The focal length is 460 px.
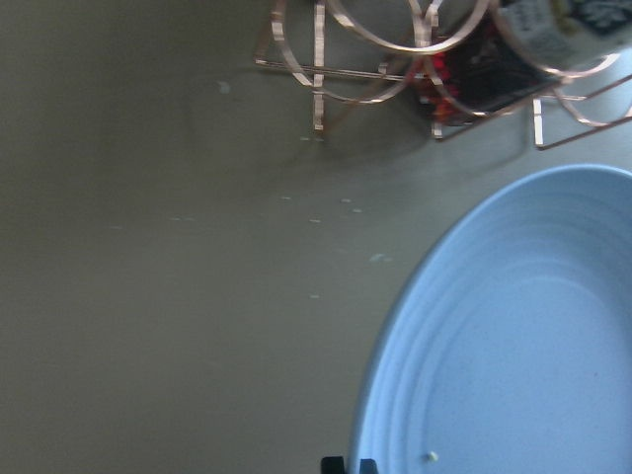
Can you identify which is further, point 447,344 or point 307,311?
point 307,311

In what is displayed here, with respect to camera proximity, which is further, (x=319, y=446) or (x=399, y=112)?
(x=399, y=112)

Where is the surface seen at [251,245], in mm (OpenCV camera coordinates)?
(-42, 4, 294)

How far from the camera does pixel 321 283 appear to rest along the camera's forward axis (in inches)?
12.10

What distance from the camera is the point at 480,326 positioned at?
0.181 metres

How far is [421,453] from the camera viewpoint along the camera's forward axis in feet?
0.554

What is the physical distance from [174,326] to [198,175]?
0.094m

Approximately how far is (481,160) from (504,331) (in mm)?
204

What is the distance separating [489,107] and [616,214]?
139mm

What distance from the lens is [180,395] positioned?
27.3 cm

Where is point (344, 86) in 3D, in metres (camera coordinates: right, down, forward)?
(0.019, -0.108, 0.324)

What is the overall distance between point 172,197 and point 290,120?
0.307ft

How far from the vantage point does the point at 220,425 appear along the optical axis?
0.916ft

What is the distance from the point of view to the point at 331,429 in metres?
0.301

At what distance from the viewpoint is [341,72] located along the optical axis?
0.318 meters

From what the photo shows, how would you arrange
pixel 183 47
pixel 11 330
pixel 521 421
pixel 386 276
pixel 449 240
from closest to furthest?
pixel 449 240
pixel 521 421
pixel 11 330
pixel 183 47
pixel 386 276

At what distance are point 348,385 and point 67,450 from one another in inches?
6.65

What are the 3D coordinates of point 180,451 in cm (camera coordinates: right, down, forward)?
(-8.0, 12.5, 27.0)

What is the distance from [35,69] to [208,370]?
0.203m

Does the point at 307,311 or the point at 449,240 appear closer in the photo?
the point at 449,240

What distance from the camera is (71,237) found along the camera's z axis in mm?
262

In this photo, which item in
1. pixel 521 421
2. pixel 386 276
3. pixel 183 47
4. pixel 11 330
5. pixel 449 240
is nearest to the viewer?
pixel 449 240

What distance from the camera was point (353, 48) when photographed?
1.076ft
